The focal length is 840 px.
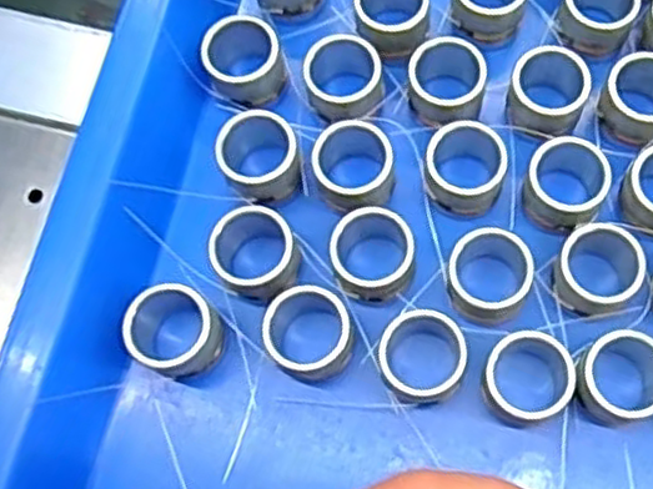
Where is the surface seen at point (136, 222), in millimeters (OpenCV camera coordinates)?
(-57, -7, 266)

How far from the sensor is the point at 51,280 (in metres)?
0.245

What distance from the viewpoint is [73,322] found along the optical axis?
246mm

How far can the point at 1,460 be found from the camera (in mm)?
232

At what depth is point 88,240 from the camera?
24.9 cm

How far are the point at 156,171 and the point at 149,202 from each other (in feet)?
0.034

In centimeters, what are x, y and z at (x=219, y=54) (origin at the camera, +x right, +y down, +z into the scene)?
(-3.5, -6.3, 28.1)

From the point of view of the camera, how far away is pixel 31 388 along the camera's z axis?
9.33 inches

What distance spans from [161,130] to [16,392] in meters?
0.089

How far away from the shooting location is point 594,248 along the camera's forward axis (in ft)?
0.841

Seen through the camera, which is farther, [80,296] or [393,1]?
[393,1]

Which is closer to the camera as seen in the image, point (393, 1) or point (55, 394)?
point (55, 394)

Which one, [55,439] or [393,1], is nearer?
[55,439]

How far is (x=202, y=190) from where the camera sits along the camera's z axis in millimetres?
290

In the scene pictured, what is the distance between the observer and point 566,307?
25.0cm

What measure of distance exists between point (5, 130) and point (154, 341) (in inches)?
3.67

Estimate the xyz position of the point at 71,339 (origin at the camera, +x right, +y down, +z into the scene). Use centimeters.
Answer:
(-7.0, 2.6, 24.6)

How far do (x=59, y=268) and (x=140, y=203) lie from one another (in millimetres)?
33

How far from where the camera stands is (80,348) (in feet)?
0.815

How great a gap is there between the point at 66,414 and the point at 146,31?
4.56 inches

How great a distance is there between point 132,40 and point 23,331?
0.302 ft
